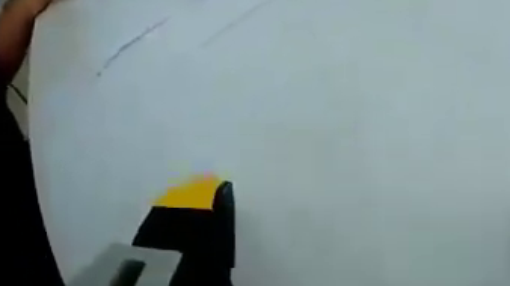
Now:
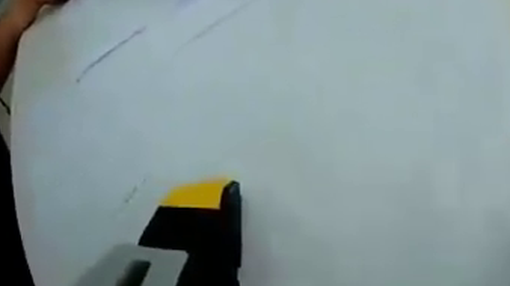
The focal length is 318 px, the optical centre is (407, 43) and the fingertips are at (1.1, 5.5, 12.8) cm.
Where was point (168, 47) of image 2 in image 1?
[190, 35]
